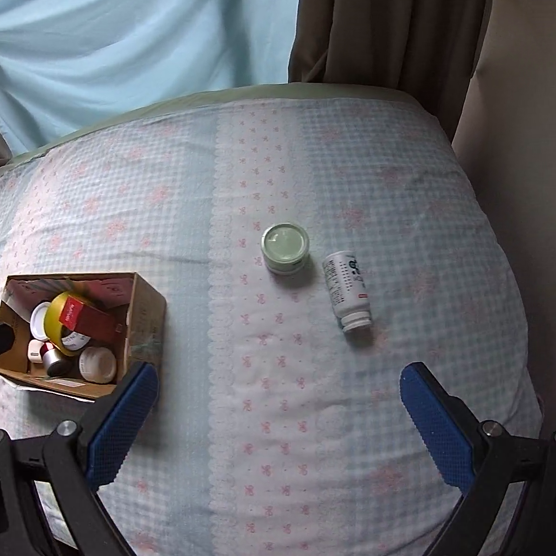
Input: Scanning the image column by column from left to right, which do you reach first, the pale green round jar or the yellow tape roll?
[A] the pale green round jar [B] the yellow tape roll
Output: B
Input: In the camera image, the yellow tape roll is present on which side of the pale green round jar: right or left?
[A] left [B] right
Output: A
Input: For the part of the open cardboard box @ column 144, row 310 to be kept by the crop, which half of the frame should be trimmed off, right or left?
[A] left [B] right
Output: B
